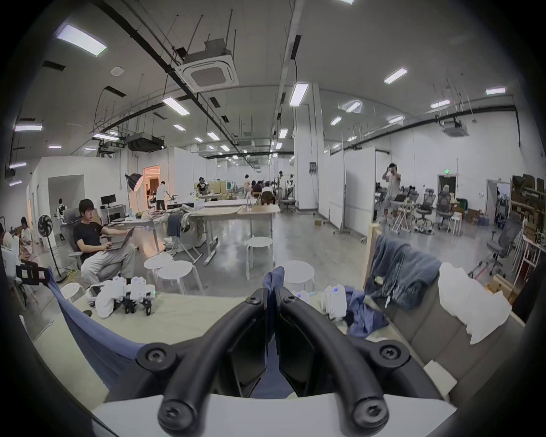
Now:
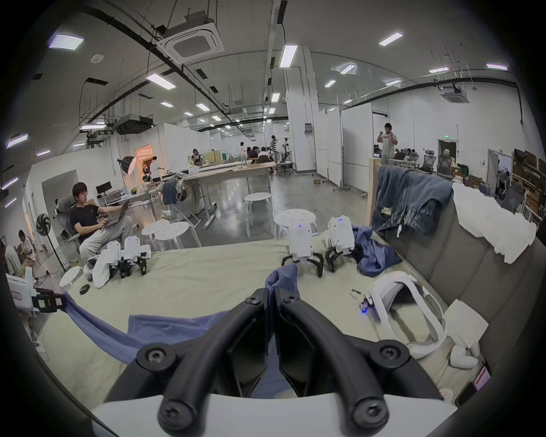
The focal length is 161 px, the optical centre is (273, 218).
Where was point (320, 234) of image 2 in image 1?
[317, 294]
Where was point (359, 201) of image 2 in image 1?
[358, 246]
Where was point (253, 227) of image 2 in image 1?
[252, 270]
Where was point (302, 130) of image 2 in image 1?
[306, 169]
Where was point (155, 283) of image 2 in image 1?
[161, 327]
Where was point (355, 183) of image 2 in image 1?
[355, 226]
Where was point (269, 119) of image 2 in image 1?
[275, 153]
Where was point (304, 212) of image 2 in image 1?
[303, 266]
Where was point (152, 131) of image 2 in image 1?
[162, 152]
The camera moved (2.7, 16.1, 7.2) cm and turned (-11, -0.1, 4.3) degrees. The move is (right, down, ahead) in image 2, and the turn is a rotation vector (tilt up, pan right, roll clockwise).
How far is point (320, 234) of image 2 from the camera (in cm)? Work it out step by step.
Match in image 1: (317, 294)
Lens distortion: too large to triangulate
Depth ≈ 84.3 cm
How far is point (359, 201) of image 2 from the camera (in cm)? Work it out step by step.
Match in image 1: (358, 246)
Lens distortion: too large to triangulate
Depth ≈ 261.1 cm
